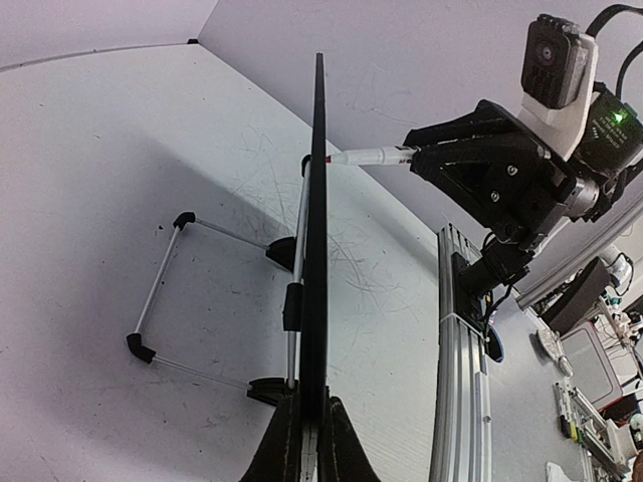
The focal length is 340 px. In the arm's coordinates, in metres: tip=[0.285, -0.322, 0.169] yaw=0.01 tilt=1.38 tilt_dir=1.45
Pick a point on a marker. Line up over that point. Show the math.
Marker: at (380, 156)
Where the gripper would land: (178, 472)
Offset right in the image ≈ 0.018 m
Offset up in the image ≈ 0.126 m
Image right, in the arm's axes = (cos(yaw), sin(yaw)) = (cos(0.01), sin(0.01)) = (1.000, 0.010)
Image up, in the arm's axes = (-sin(yaw), cos(yaw)) = (-0.010, 1.000)
Move = offset right × image right + offset up × image up = 0.018 × (1.000, 0.010) + 0.126 × (-0.010, 1.000) = (0.017, 0.126) m
New position = tip + move = (0.285, -0.322) + (0.017, 0.126) = (0.302, -0.196) m
Distance to move = √(0.017² + 0.126²) = 0.127 m
Already lined up (within 0.02 m)? 0.127 ≥ 0.02, so no
